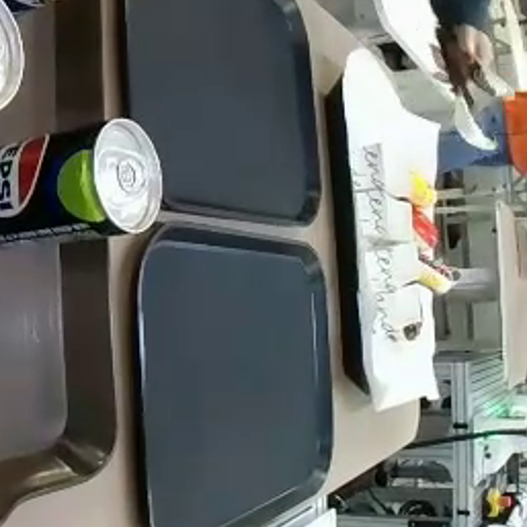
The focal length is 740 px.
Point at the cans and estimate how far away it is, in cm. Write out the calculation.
Location: (46, 185)
Edge pixels: (39, 139), (49, 239)
Size in pixels = sqrt((49 - 39)^2 + (239 - 139)^2) = 100 px
True size: about 4.6 cm
Distance from the camera = focal length * true size / size in pixels = 740 * 4.6 / 100 = 34.0 cm
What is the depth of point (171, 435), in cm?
55.2
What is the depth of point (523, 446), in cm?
267.8
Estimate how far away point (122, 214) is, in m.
0.315
